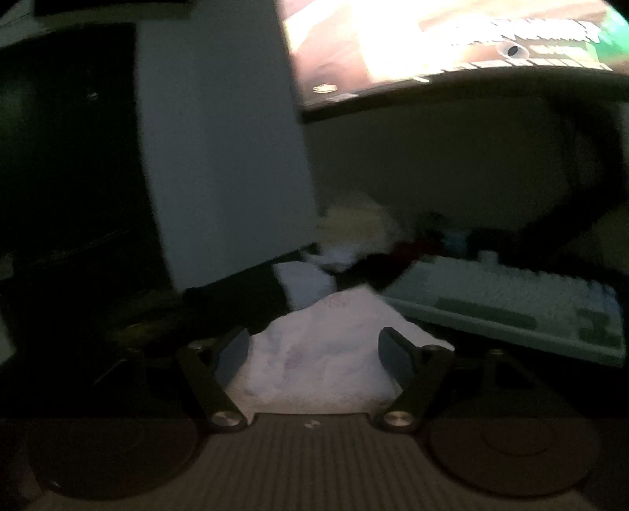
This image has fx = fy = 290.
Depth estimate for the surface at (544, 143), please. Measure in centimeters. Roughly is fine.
approx. 36 cm

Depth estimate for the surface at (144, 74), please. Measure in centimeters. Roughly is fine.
approx. 77 cm

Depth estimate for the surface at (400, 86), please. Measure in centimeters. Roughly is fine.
approx. 27 cm

